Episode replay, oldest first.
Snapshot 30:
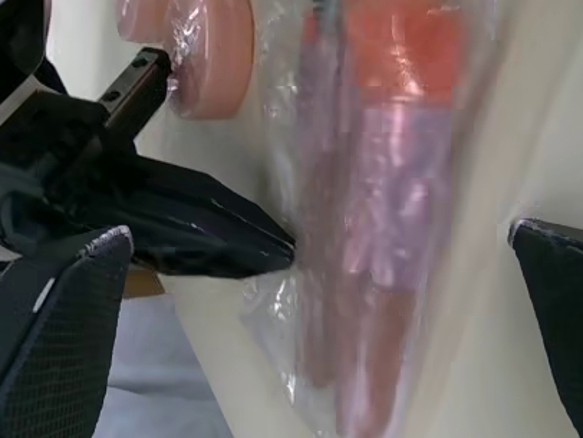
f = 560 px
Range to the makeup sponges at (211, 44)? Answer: About 7.1 inches from the camera.
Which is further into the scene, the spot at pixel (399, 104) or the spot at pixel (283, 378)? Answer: The spot at pixel (283, 378) is further away.
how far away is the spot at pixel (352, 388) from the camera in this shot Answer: Roughly 5.3 inches.
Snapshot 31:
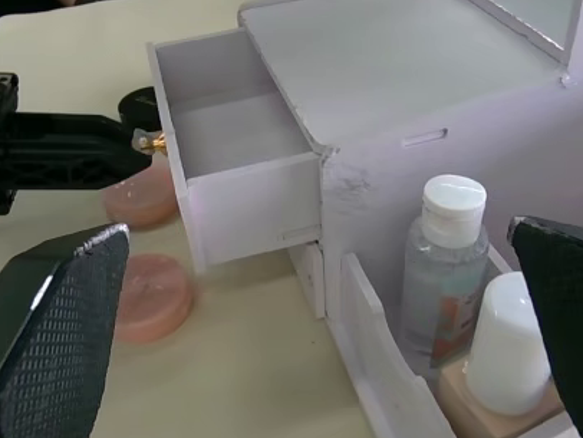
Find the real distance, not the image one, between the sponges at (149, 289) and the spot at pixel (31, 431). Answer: Roughly 10.1 inches in a straight line.
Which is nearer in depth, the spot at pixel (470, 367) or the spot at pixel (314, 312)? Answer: The spot at pixel (470, 367) is closest.
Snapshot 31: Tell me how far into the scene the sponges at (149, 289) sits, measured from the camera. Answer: 12.4 inches or so.
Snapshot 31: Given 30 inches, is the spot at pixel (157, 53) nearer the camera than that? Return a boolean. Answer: true
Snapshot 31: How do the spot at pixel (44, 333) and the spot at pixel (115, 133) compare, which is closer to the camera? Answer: It looks like the spot at pixel (44, 333) is nearer.
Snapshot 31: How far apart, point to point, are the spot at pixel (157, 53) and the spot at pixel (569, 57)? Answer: Close to 7.9 inches.
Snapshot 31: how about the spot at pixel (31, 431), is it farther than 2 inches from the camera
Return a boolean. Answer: true
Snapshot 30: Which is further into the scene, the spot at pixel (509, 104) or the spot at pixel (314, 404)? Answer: the spot at pixel (314, 404)
